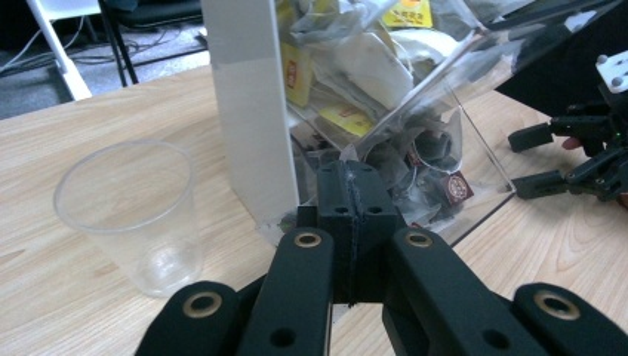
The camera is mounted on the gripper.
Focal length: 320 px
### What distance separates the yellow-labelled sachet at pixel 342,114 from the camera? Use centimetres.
16.4 cm

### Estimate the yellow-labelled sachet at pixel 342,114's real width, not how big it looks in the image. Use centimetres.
1.2 cm

